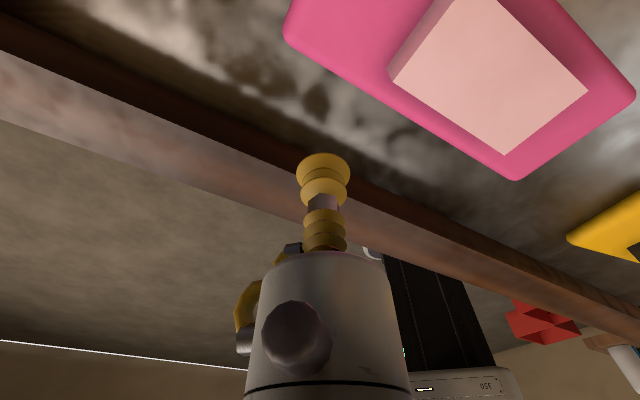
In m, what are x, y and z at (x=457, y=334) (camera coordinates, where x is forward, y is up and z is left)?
(0.982, -0.491, -0.502)

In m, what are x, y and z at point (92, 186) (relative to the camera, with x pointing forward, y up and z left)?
(1.404, 0.071, 1.188)

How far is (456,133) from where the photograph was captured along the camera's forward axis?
0.232 meters

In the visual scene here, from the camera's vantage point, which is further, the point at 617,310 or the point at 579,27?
the point at 617,310

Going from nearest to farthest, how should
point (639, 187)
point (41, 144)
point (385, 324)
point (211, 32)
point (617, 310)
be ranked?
point (385, 324) < point (211, 32) < point (639, 187) < point (617, 310) < point (41, 144)

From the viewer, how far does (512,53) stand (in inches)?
6.47

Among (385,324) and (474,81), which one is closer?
(385,324)

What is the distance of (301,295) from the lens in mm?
64

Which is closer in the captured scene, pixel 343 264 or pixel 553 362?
pixel 343 264

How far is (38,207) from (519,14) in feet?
7.161

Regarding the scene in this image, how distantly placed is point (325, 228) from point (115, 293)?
9.487 ft

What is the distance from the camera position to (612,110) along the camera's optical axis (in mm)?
217

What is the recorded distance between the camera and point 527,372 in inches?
127.63

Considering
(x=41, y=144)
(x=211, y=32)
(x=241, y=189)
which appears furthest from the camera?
(x=41, y=144)

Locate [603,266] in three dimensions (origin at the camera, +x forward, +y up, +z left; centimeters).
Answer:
(43.4, -10.7, -45.8)

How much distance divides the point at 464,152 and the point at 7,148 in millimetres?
1860

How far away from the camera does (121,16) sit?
0.188 metres

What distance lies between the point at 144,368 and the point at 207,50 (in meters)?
4.690

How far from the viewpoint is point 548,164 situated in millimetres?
284

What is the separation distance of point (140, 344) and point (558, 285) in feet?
13.498

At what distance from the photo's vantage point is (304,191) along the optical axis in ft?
0.368

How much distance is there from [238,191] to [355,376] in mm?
222

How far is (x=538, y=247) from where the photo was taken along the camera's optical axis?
39.4 cm
